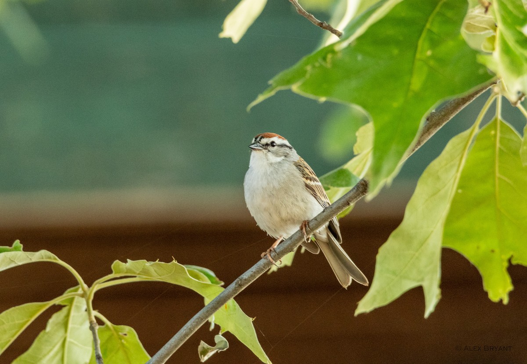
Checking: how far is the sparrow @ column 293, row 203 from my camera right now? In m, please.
~0.624 meters

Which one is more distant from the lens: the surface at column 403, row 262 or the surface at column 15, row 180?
the surface at column 15, row 180

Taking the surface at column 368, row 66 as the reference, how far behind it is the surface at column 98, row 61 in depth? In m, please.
~0.408 meters

